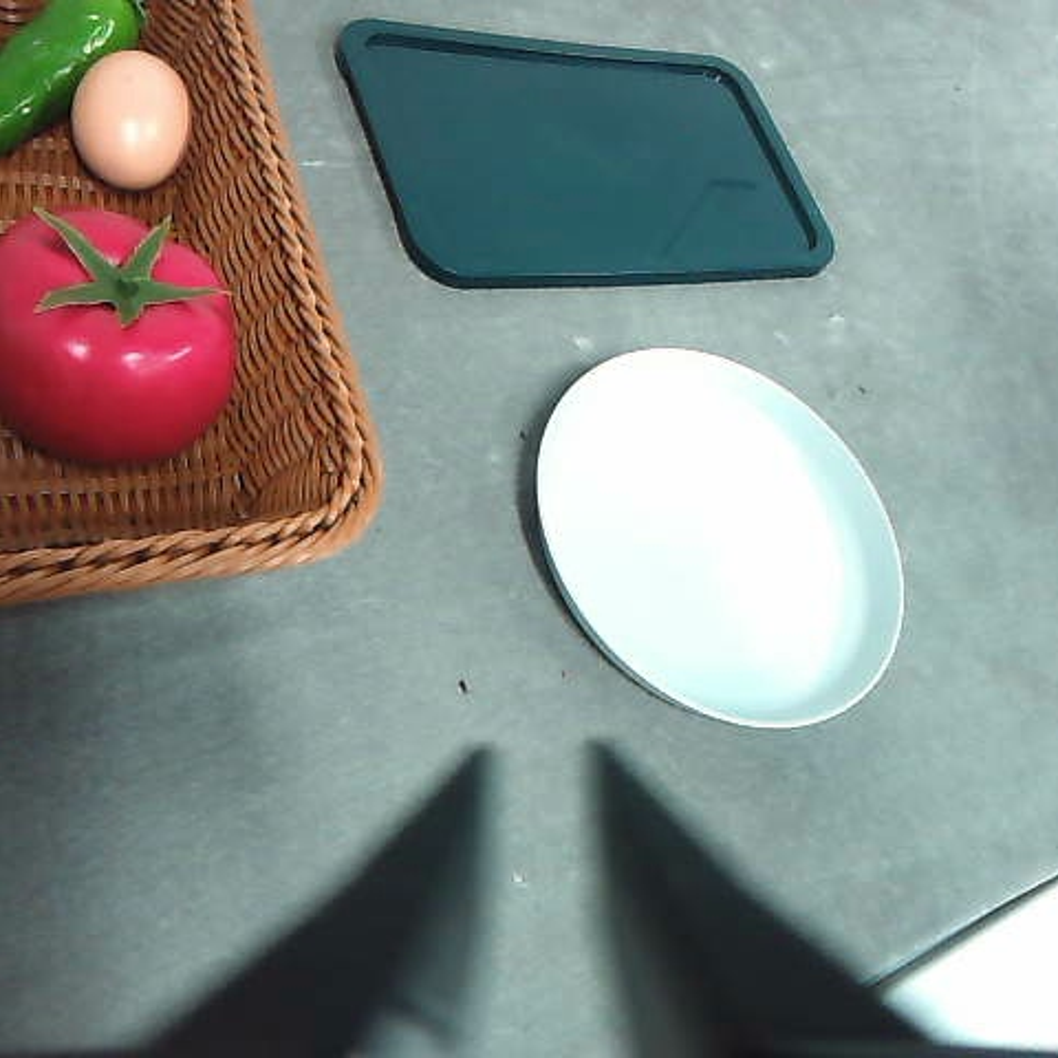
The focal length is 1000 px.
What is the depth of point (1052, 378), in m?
0.637
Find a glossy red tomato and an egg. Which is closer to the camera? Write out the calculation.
Glossy red tomato: at (117, 380), depth ≈ 30.3 cm
Egg: at (133, 98), depth ≈ 38.3 cm
Depths: 30.3 < 38.3
Closer: glossy red tomato
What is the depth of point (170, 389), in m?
0.311
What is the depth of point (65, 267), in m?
0.304
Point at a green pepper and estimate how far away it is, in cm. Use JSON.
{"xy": [20, 89], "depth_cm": 38.1}
